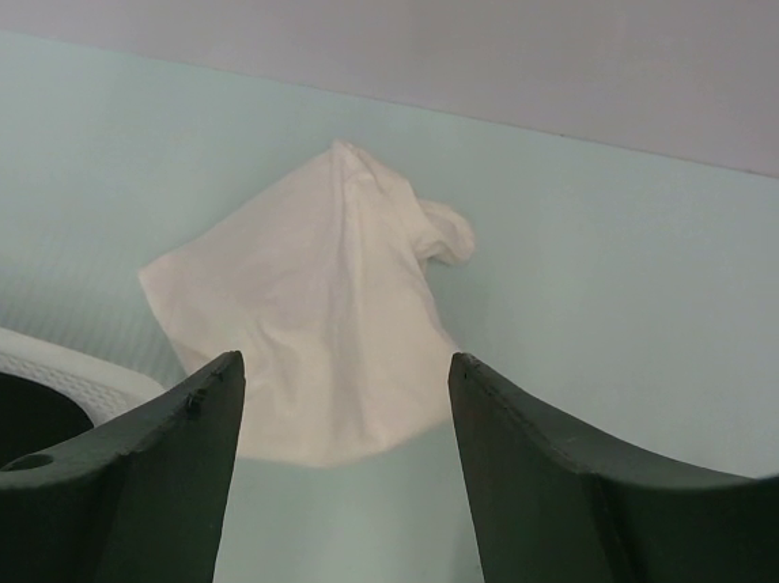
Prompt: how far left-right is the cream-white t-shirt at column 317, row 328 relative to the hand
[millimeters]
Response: left by 18 millimeters

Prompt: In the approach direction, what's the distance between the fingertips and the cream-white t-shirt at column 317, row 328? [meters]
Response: 0.139 meters

